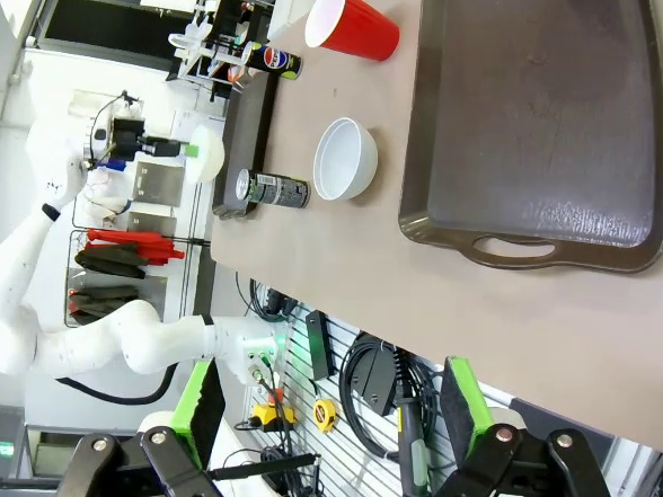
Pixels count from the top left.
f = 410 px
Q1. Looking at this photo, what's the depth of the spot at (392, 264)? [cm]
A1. In camera coordinates, the spot at (392, 264) has a depth of 49.2cm.

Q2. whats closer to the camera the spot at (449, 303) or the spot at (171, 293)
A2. In the depth comparison of the spot at (449, 303) and the spot at (171, 293), the closer one is the spot at (449, 303).

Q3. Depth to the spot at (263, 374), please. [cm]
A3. The depth of the spot at (263, 374) is 97.8cm.

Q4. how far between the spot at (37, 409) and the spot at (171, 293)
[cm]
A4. The segment joining the spot at (37, 409) and the spot at (171, 293) has a length of 188.8cm.

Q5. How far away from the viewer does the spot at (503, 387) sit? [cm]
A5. The spot at (503, 387) lies at roughly 33.9cm from the camera.

